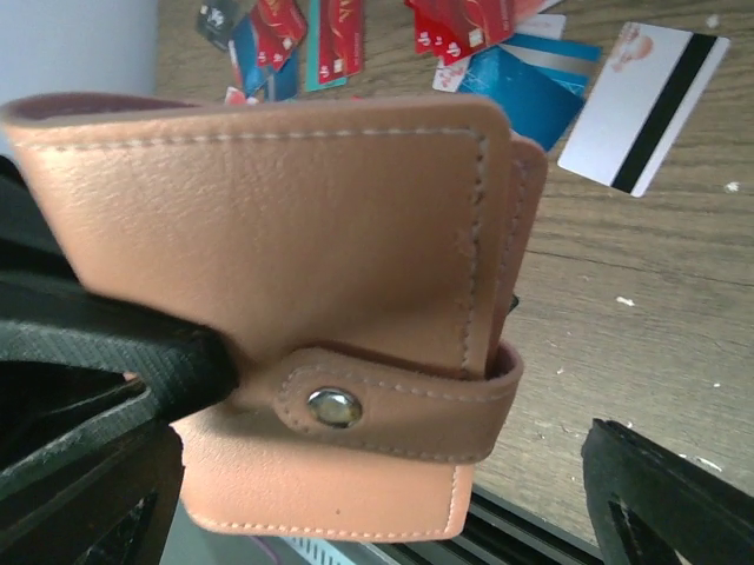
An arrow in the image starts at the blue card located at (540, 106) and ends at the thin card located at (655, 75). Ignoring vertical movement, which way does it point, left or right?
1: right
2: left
1
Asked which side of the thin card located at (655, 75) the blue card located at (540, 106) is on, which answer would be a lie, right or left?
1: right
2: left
1
